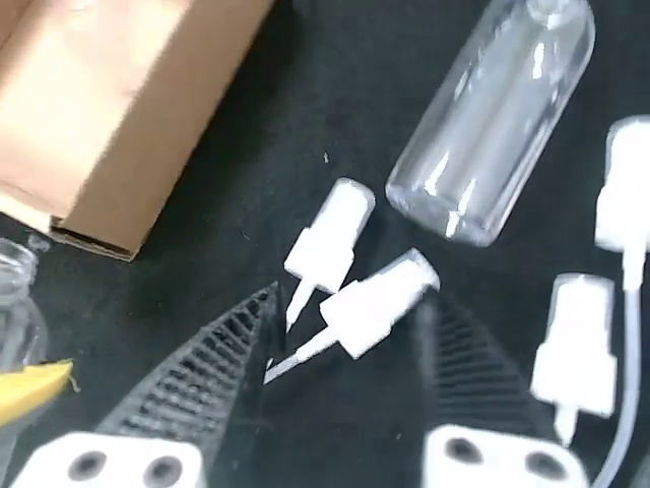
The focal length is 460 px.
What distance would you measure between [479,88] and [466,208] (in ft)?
0.14

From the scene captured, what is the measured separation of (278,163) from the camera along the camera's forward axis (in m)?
0.20

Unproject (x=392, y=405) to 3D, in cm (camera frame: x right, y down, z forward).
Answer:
(2.7, 6.0, 16.9)

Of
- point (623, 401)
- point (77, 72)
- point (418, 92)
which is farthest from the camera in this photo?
point (77, 72)

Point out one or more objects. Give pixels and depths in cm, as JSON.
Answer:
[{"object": "bare bottle", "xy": [497, 111], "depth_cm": 15.5}]

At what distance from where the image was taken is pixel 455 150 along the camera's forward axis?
154 millimetres

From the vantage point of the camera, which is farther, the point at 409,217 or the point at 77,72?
the point at 77,72

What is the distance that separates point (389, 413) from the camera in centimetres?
16.8

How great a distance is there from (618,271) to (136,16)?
250mm

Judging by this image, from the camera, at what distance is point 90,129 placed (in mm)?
234

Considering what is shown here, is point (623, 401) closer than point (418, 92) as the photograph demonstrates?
Yes

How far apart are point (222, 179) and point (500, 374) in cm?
14.9

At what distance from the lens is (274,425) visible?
0.18 meters

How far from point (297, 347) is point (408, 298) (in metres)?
0.05

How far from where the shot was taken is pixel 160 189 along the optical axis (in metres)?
0.21

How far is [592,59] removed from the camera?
0.18m

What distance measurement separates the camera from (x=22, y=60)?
25.5cm

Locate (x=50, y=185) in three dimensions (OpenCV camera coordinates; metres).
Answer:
(-0.135, -0.028, 0.233)
